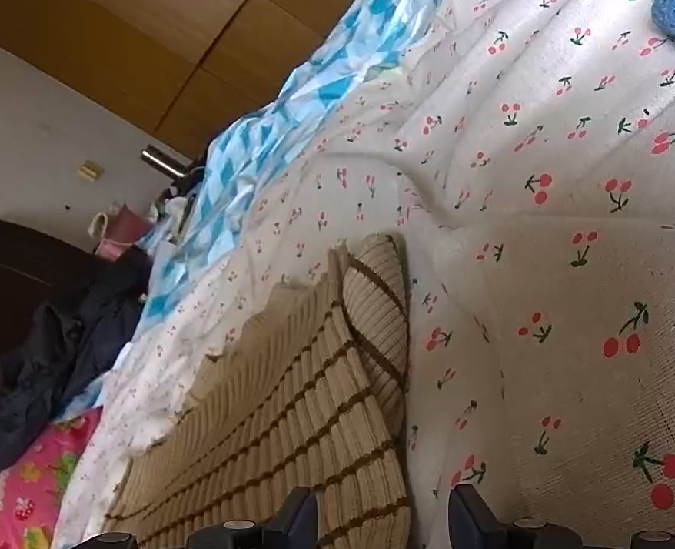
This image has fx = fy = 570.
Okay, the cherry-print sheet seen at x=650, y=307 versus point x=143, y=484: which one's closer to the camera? The cherry-print sheet seen at x=650, y=307.
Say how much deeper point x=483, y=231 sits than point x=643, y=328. 87mm.
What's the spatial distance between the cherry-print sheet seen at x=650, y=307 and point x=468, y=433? 85mm.
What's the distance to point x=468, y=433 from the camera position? 197mm.
